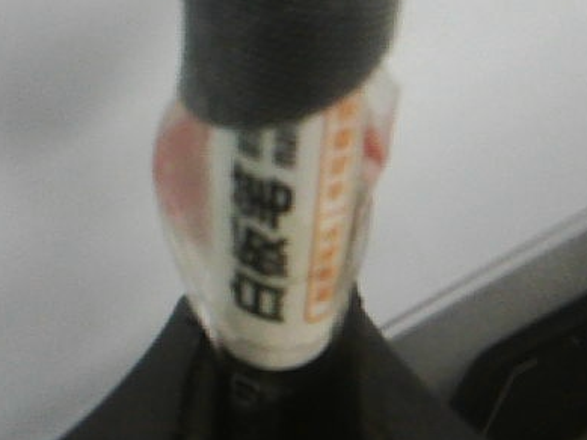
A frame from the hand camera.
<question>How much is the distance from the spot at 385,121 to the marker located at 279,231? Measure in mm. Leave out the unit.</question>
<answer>166</answer>
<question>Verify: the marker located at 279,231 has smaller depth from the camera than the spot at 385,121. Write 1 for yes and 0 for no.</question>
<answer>1</answer>
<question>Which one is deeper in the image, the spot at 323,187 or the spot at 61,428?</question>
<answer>spot at 61,428</answer>
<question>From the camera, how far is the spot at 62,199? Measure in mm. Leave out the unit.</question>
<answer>210</answer>
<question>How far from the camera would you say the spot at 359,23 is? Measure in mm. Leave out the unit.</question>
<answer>73</answer>
